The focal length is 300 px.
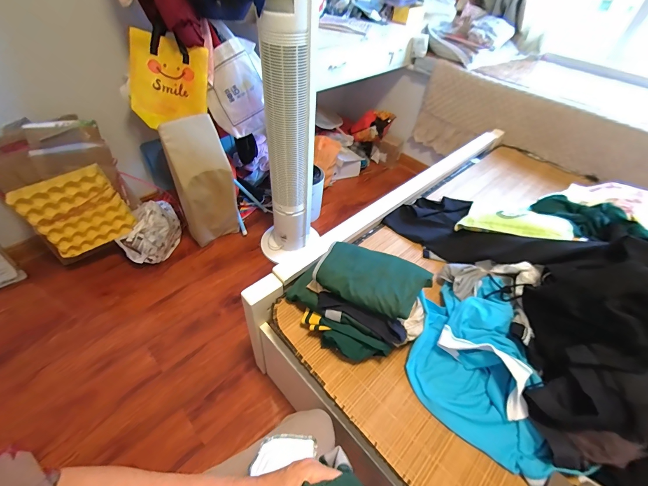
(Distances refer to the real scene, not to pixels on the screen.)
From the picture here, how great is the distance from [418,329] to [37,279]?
1.487 metres

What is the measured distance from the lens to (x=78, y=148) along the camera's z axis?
105.3cm

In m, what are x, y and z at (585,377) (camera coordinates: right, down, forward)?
(0.486, 0.250, 0.552)

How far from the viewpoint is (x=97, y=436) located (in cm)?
95.5

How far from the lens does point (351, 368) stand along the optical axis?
0.689 meters

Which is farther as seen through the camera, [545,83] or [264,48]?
[545,83]

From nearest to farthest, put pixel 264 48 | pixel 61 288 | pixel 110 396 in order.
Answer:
1. pixel 264 48
2. pixel 110 396
3. pixel 61 288

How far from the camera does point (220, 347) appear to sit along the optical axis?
113.2cm

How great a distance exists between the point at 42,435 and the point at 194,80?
1253mm

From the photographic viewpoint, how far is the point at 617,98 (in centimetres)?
126.4

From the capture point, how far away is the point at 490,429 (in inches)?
24.51

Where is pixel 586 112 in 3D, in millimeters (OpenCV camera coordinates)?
(1037, -517, 1173)

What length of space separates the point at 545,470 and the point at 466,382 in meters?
0.186

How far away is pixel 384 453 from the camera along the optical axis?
0.588 m

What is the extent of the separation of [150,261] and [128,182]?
364 millimetres

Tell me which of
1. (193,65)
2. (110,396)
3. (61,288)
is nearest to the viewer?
(193,65)

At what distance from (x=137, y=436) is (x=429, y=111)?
1868mm

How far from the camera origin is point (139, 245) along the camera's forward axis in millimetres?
1233

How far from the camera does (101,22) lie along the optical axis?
0.808 meters

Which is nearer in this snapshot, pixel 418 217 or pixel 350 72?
pixel 418 217

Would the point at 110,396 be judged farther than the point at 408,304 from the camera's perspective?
Yes

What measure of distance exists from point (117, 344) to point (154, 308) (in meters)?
0.186

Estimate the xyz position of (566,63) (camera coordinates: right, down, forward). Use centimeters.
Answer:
(125.3, -92.6, 153.3)
